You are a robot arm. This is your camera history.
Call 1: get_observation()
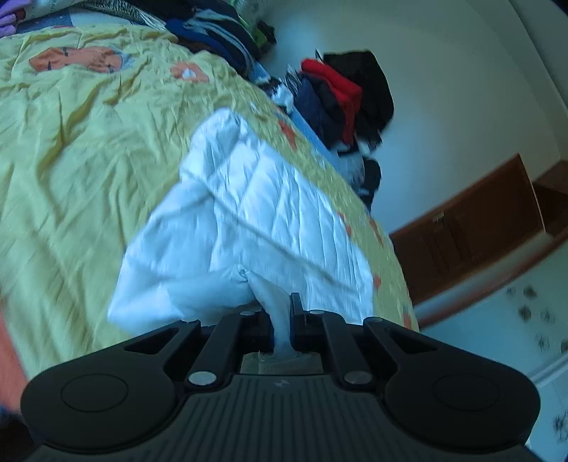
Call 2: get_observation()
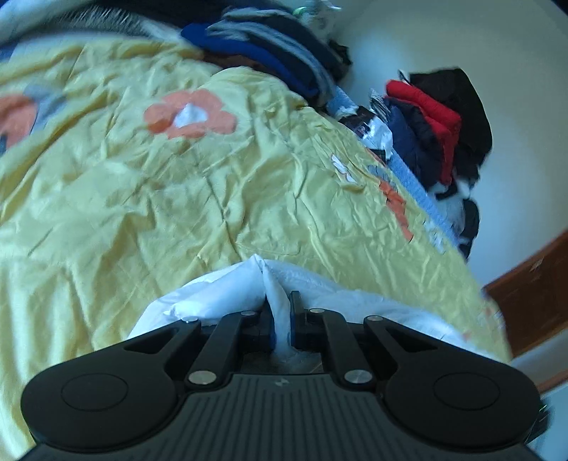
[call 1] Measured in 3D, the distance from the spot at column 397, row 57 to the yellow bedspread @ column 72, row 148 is 2.6 m.
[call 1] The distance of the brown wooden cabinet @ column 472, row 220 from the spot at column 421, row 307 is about 1.1 m.
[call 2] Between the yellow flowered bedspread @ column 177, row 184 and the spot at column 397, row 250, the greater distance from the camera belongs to the spot at column 397, row 250.
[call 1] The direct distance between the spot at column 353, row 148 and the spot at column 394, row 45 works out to 1.2 m.
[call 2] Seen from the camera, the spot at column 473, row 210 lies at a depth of 1.6 m.
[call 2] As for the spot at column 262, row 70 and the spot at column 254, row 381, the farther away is the spot at column 262, row 70.
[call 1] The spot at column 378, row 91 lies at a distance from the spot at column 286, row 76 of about 0.7 m.
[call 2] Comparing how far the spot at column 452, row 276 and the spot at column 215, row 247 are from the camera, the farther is the spot at column 452, row 276.
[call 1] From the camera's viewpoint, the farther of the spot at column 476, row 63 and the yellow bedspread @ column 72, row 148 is the spot at column 476, row 63.
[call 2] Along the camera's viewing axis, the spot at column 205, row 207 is 0.2 m out.
